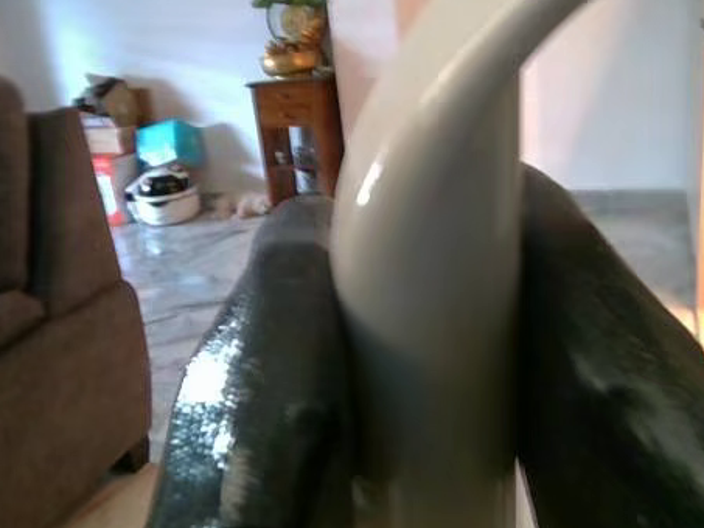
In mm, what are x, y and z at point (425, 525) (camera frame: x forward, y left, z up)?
(78, -9, -31)

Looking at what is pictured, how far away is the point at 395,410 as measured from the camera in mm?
73

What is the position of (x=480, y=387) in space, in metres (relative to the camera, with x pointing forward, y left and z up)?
(0.070, -0.014, -0.013)

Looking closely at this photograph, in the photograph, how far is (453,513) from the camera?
3.01 inches

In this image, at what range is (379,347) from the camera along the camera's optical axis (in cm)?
6.9

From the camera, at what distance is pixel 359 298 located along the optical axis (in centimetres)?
6.8

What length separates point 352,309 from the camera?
0.07m

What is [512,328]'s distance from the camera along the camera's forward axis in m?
0.07

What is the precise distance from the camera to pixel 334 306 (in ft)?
0.23

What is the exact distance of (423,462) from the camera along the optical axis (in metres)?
0.07

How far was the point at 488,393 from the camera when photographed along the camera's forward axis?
7.1cm
